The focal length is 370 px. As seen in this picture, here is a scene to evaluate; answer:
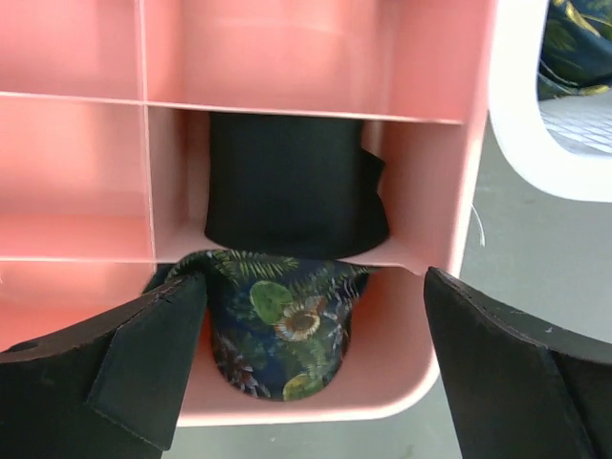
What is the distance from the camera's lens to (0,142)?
0.612 ft

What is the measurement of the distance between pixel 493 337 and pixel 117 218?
18.9cm

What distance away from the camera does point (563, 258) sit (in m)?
0.245

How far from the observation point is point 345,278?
0.152 m

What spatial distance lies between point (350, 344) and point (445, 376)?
0.067 m

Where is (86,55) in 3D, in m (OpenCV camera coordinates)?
(-0.109, -0.085, 0.179)

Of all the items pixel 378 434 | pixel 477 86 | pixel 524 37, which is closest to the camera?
pixel 524 37

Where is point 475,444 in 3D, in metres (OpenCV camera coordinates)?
(0.045, 0.059, 0.101)

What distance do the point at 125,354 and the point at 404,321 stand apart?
0.123 metres

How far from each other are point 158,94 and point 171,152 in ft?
0.093

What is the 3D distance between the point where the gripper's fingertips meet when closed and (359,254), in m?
0.026

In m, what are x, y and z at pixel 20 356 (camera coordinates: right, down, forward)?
(-0.051, 0.022, 0.064)

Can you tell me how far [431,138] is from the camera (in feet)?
0.500

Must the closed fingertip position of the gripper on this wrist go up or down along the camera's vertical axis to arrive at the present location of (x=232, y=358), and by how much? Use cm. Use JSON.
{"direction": "down", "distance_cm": 3.4}

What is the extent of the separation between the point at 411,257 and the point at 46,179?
7.44 inches

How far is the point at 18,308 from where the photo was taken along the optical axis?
0.206 m

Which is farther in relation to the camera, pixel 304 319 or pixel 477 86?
pixel 304 319

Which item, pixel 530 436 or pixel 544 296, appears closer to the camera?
pixel 530 436

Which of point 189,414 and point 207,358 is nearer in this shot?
point 189,414

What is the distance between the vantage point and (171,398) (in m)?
0.115

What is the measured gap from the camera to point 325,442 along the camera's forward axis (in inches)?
10.60

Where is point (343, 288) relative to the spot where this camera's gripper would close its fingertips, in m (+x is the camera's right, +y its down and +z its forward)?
(0.013, 0.005, 0.005)

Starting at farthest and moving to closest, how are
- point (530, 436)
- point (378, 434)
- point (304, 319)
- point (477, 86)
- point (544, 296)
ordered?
point (378, 434), point (544, 296), point (304, 319), point (477, 86), point (530, 436)

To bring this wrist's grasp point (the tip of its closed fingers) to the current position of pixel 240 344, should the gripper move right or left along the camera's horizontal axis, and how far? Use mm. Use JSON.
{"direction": "left", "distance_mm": 29}

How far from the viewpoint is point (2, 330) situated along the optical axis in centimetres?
18.9

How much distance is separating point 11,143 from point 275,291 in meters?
0.161

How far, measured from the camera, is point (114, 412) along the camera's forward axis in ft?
0.272
